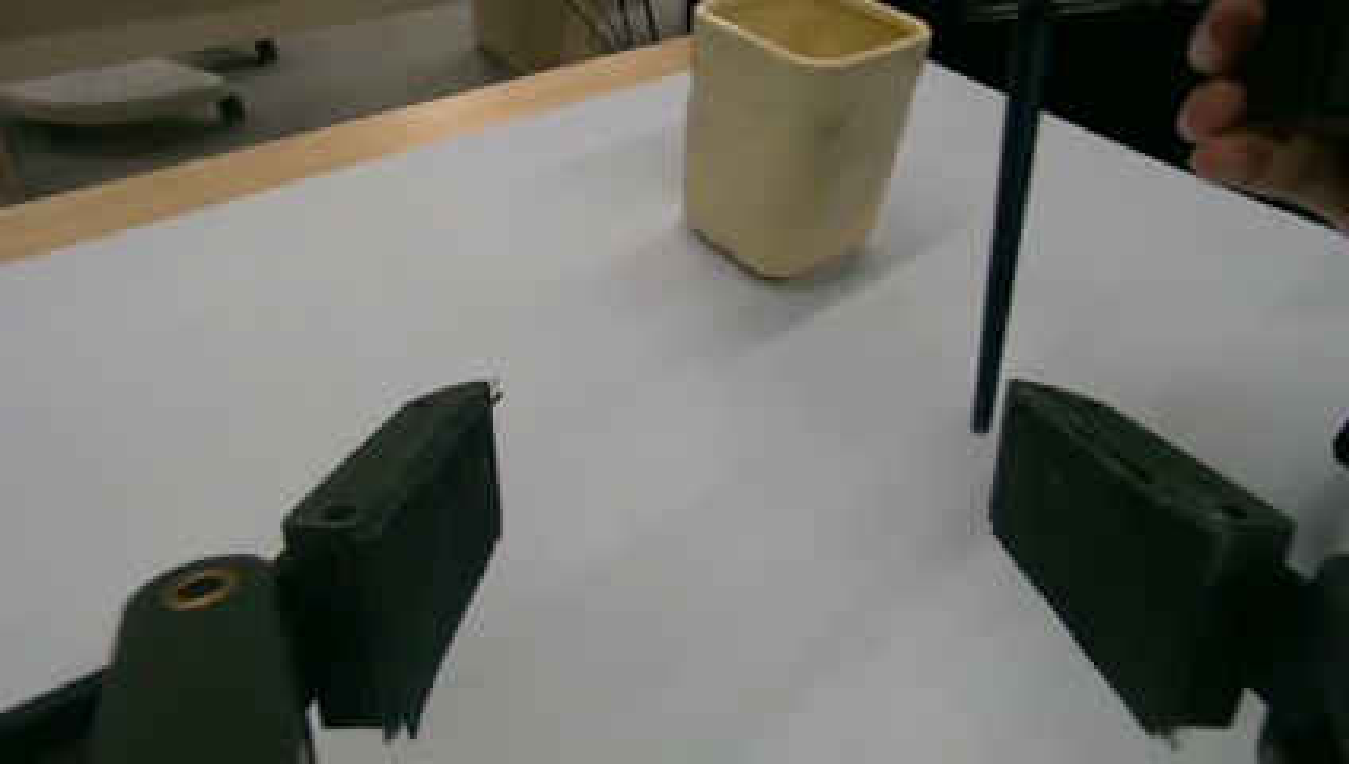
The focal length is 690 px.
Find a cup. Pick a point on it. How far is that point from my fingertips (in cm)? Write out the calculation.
Where the fingertips would meet: pixel (733, 428), depth ≈ 11.4 cm
Cup: pixel (806, 128), depth ≈ 27.6 cm
Ahead = object depth - fingertip depth = 27.6 - 11.4 = 16.2 cm
Right of the fingertips ≈ 4.3 cm
Down from the fingertips ≈ -10.9 cm
Total distance = √(ahead² + right² + down²) = √(16.2² + 4.3² + (-10.9)²) = 20.0 cm
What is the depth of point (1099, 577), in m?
0.079
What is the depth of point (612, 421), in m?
0.274
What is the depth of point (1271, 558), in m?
0.064
